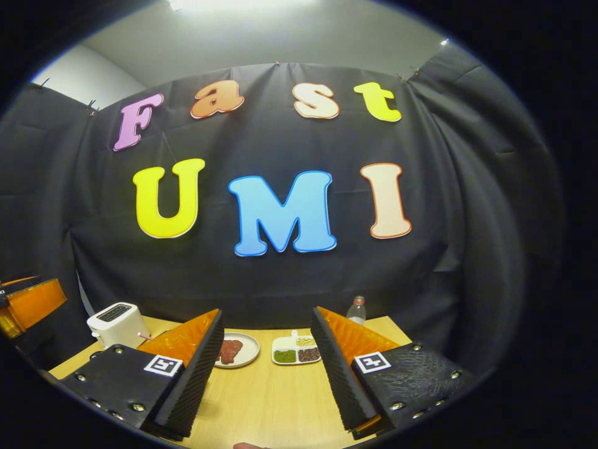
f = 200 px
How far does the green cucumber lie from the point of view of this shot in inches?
Not in the image.
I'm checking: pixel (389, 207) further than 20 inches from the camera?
Yes.
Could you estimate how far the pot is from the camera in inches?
No pot in this image.
